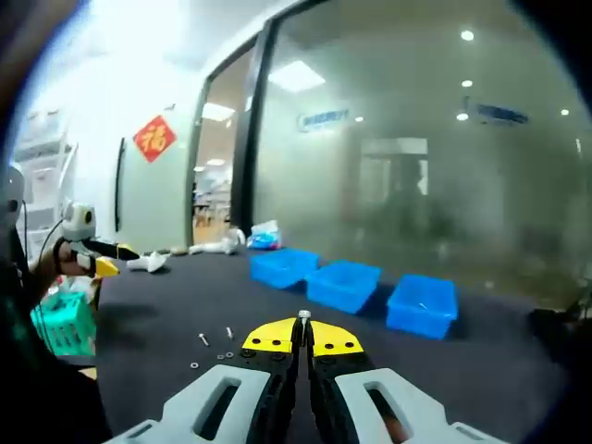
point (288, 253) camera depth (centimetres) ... 57.7
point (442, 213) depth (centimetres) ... 45.2
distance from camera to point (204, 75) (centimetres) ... 134.2
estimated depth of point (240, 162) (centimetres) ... 92.5
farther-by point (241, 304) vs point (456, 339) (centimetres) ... 13.2
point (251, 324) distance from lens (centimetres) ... 28.8
